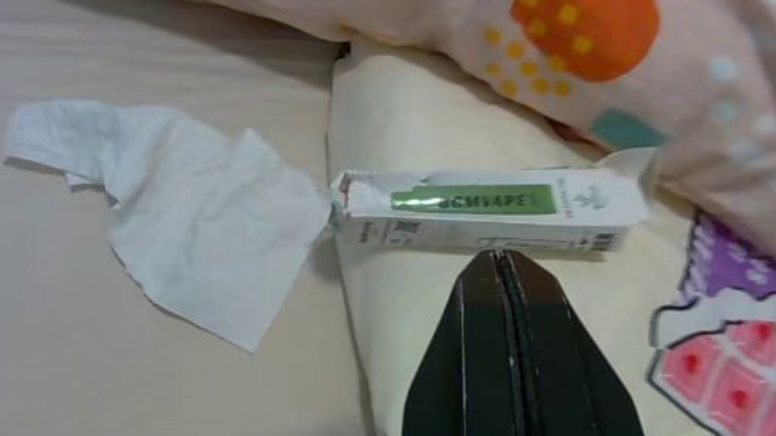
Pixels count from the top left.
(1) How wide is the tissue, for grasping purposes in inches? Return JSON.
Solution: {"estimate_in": 3.3}
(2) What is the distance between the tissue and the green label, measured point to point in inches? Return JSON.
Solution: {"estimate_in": 5.8}
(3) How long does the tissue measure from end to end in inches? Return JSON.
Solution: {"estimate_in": 6.6}
